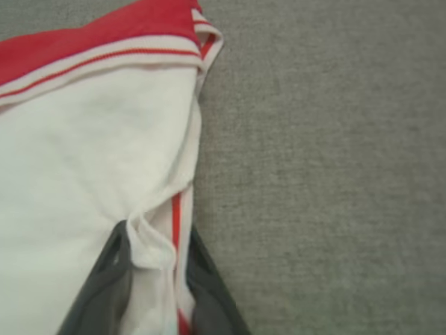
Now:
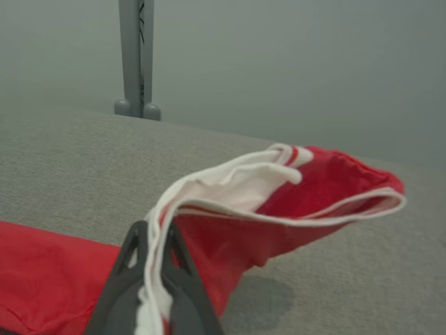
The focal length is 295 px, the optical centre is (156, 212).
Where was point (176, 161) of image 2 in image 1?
out of view
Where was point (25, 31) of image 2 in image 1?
out of view
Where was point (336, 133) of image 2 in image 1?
out of view
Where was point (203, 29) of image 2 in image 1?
out of view
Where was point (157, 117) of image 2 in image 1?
out of view
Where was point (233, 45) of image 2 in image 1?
out of view
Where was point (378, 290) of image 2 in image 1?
out of view
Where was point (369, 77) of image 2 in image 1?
out of view
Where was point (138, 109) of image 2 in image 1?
out of view
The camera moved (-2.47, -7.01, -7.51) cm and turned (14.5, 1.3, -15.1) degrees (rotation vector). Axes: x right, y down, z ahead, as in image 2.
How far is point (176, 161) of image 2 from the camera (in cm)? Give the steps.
Same point in image 1: out of view, so can't triangulate
Depth ≈ 31.2 cm
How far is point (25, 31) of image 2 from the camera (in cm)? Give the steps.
Same point in image 1: out of view, so can't triangulate
Depth ≈ 61.2 cm
